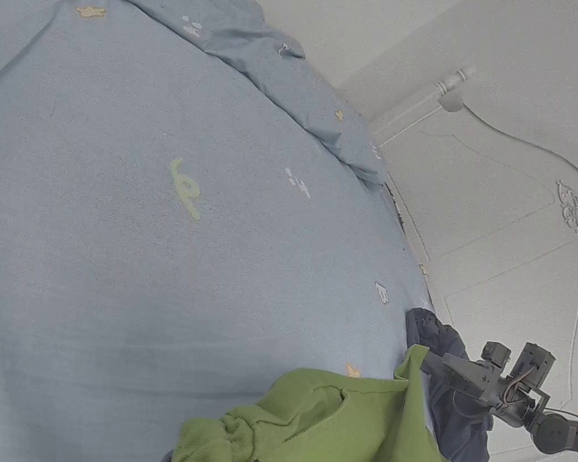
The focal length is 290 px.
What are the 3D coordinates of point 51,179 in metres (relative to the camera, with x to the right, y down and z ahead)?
(-0.109, -0.031, 0.111)

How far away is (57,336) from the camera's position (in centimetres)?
8.0

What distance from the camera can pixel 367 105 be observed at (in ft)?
4.944

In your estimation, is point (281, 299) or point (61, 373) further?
point (281, 299)

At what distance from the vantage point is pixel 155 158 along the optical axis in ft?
0.597

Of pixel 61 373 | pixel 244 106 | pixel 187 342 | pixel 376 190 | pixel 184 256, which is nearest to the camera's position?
pixel 61 373

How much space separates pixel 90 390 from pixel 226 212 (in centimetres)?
15.6

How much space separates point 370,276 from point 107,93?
0.401m

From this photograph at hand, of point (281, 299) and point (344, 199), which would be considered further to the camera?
point (344, 199)

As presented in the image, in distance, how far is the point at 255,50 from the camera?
0.473 meters

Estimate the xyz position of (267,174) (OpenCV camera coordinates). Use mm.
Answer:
(-21, -61, 315)

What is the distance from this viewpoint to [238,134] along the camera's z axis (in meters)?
0.312

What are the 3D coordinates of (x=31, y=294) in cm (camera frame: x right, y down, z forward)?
(-9.5, 2.0, 7.9)

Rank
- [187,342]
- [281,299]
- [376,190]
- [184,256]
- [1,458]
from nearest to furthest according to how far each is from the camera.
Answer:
[1,458] < [187,342] < [184,256] < [281,299] < [376,190]

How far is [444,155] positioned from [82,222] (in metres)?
1.222

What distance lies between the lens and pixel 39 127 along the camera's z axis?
119mm

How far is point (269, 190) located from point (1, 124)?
9.08 inches

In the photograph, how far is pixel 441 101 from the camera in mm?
1167

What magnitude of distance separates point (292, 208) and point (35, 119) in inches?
9.76

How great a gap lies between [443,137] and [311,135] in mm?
767

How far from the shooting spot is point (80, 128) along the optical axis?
0.466ft

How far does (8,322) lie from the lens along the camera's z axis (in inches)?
2.63

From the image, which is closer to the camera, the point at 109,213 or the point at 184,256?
the point at 109,213
